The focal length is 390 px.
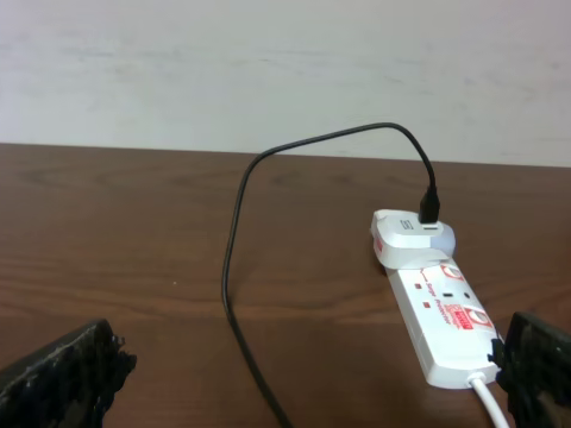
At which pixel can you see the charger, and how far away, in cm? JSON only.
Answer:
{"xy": [226, 257], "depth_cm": 37.2}

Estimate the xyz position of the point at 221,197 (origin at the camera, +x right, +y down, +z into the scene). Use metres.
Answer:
(-0.079, -0.020, 0.487)

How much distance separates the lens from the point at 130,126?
23.39 inches

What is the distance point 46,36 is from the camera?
1.746ft

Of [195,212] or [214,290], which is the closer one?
[214,290]

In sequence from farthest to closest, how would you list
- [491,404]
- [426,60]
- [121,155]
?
[121,155] > [426,60] > [491,404]

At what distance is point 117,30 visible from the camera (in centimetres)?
52.8

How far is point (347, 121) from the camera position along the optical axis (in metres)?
0.59

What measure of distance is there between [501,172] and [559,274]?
0.826 feet

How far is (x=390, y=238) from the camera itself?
34.1cm

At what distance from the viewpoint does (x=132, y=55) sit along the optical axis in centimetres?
54.3

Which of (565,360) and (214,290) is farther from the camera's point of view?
(214,290)

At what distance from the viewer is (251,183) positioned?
522 mm

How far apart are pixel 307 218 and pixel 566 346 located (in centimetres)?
38.2

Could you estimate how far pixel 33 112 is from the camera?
584 mm

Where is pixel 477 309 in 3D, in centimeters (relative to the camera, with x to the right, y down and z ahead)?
(15.1, 7.5, 29.6)

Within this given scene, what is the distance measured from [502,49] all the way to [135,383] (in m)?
0.60

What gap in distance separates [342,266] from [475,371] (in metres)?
0.15
